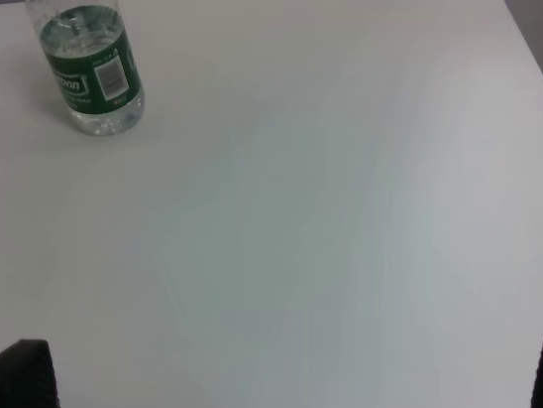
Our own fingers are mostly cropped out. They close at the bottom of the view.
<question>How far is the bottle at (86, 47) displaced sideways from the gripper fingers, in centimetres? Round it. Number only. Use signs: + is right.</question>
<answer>-13</answer>
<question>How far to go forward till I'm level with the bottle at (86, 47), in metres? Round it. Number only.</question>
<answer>0.32</answer>
